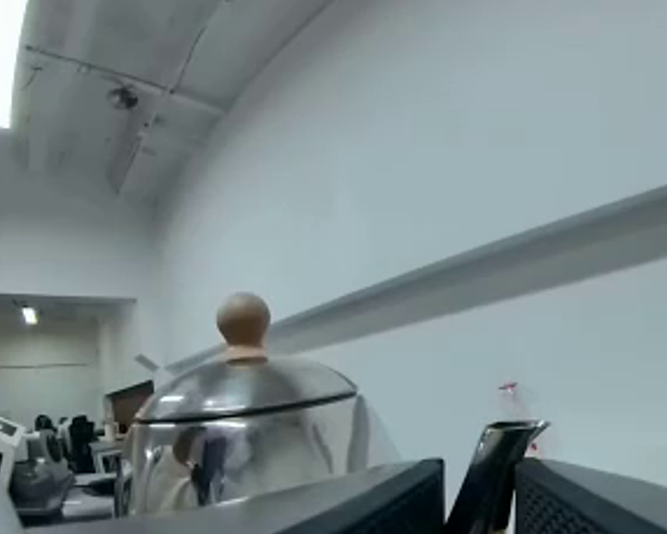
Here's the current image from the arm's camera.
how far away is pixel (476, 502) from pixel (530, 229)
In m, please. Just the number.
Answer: 0.883
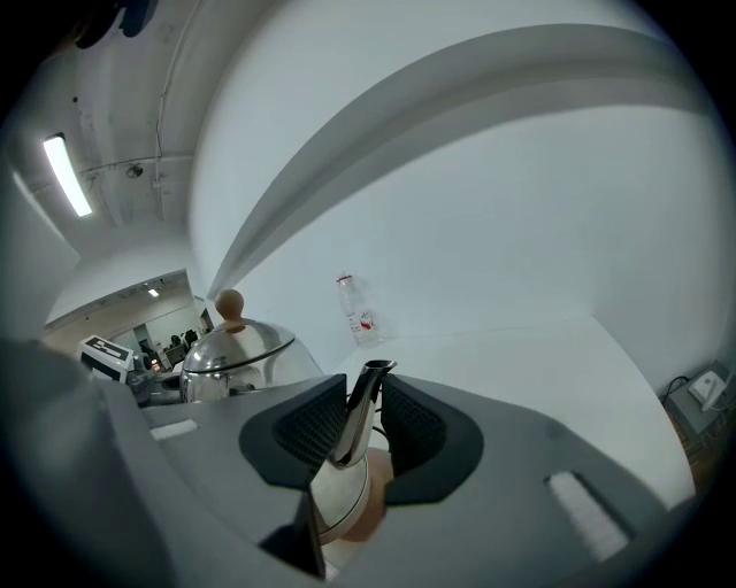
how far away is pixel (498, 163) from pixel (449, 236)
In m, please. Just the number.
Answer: 0.215
